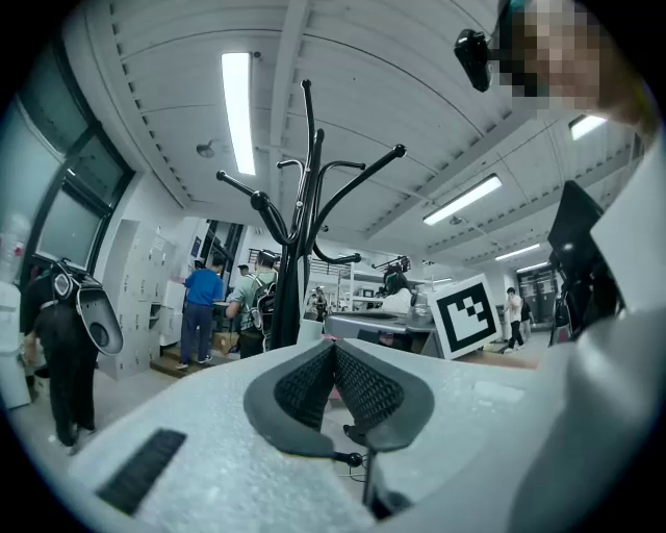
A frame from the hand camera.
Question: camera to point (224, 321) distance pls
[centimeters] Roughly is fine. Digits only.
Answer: 304

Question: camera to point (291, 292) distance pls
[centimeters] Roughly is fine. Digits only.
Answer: 26

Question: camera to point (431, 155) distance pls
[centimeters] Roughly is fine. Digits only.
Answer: 141

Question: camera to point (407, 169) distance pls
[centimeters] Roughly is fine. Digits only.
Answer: 168

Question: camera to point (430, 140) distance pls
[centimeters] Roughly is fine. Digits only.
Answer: 124

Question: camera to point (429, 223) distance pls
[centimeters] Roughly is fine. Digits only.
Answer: 212

